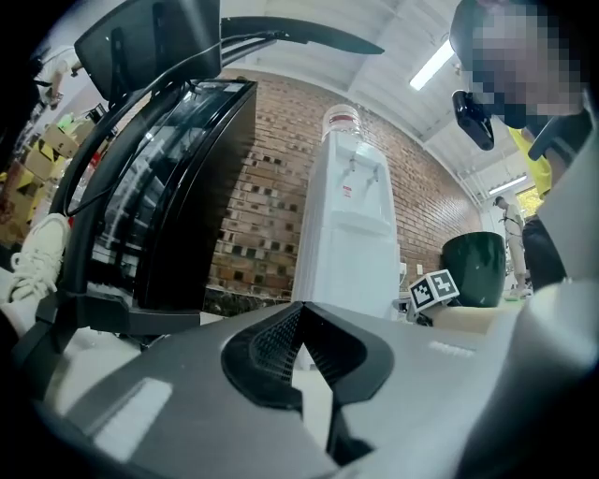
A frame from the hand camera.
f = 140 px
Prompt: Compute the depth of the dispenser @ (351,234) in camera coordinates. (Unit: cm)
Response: Around 39.3 cm.

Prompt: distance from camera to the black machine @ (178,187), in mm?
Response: The camera is 263 mm from the black machine @ (178,187).

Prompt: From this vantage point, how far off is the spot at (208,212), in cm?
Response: Around 46.4 cm.

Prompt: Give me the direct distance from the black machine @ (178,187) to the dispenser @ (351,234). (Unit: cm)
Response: Approximately 46.8 cm.

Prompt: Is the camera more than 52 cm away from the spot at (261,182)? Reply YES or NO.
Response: YES

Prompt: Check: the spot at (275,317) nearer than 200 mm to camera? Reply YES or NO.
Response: YES

